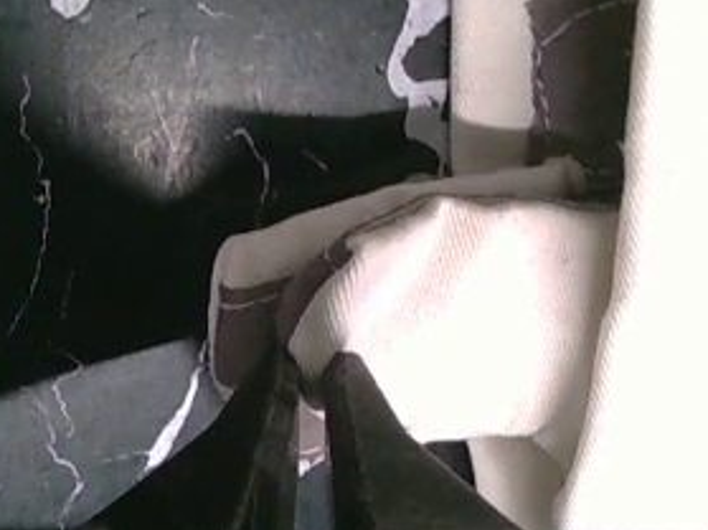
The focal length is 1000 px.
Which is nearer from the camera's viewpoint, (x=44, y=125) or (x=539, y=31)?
(x=44, y=125)

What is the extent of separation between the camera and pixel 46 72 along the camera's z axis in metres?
0.12

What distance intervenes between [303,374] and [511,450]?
0.200ft

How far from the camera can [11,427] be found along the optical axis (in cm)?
14.3

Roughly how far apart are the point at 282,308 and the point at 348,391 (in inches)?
1.32

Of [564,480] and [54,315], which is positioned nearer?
[54,315]

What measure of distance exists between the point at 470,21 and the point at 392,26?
0.041 ft

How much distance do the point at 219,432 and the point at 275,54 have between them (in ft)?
0.18

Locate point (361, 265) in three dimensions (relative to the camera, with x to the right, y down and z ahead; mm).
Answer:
(1, 0, 146)

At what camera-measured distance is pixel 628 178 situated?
14.7 cm

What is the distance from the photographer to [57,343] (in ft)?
0.46

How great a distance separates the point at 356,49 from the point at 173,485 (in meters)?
0.08

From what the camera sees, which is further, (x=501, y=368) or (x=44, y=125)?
(x=501, y=368)

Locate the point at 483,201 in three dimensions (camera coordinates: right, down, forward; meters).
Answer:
(0.020, -0.010, 0.155)

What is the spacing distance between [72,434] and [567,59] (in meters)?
0.10

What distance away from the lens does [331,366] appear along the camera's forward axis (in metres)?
0.14

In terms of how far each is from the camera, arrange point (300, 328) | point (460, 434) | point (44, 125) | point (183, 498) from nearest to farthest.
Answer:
1. point (183, 498)
2. point (44, 125)
3. point (300, 328)
4. point (460, 434)

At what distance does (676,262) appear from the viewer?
0.16 m

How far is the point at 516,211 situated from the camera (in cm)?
15.4

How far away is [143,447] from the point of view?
0.16m

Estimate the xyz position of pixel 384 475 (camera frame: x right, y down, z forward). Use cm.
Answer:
(0.3, 2.0, 9.5)

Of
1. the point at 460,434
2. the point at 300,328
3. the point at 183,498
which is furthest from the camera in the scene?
the point at 460,434

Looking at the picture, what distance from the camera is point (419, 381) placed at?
158mm
